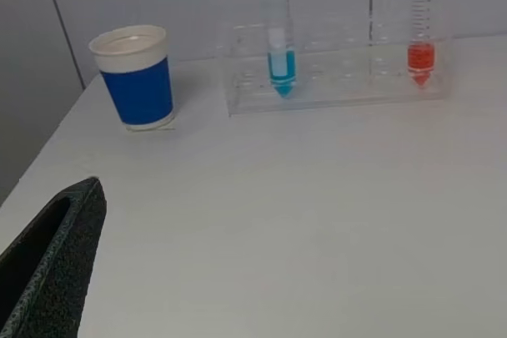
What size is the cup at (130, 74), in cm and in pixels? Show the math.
Actual span ≈ 11.2 cm
Endpoints: (126, 27), (136, 131)
Span in the image = √((136 - 126)² + (131 - 27)²) = 104 px
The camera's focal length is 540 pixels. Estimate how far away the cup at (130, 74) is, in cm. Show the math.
Depth = focal length · actual span / span in the image = 540 · 11.2 / 104 = 58.2 cm
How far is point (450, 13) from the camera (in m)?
0.690
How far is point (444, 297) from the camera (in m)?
0.360
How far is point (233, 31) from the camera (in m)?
0.702
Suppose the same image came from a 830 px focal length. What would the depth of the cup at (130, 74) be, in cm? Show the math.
Depth = focal length · actual span / span in the image = 830 · 11.2 / 104 = 89.4 cm
